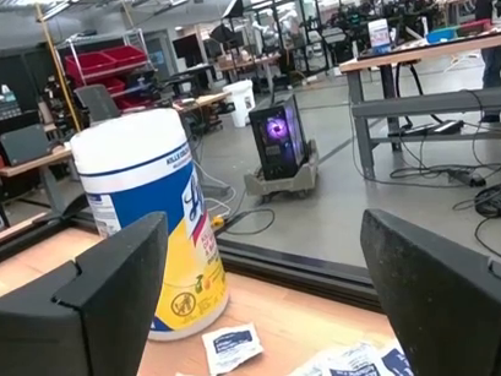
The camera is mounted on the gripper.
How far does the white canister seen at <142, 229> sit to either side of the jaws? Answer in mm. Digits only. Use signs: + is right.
-29
